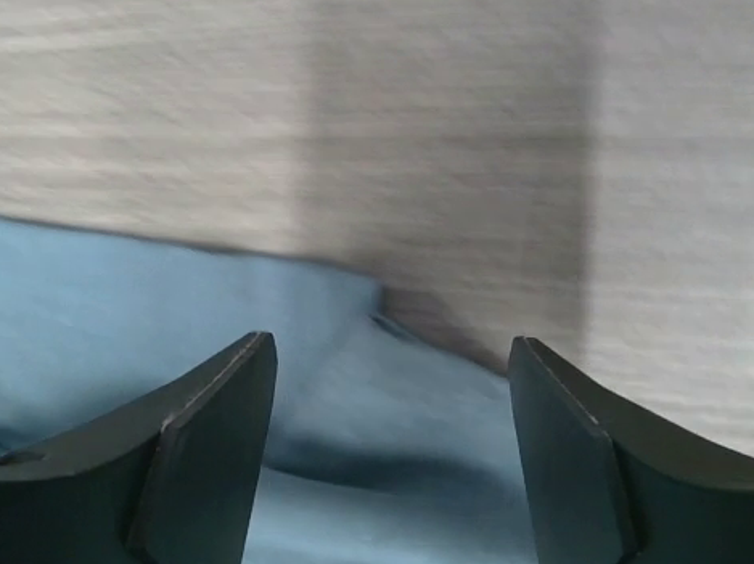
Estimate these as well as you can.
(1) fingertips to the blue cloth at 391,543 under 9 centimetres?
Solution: yes
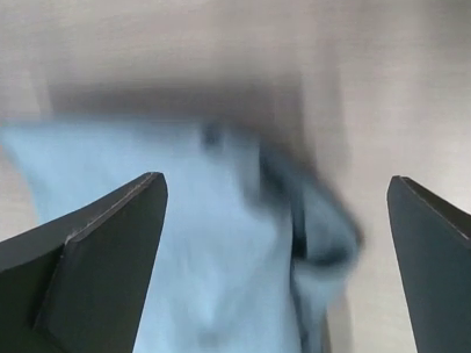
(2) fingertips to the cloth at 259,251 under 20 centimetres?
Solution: yes
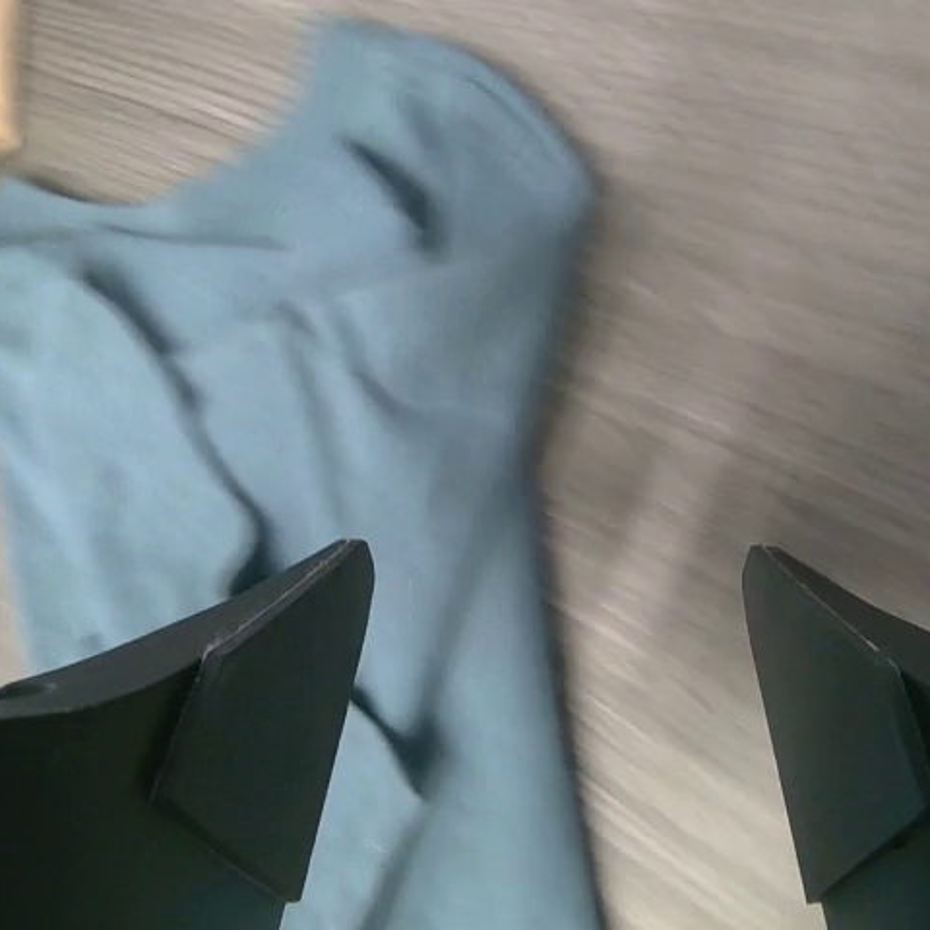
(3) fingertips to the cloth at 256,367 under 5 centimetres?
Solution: no
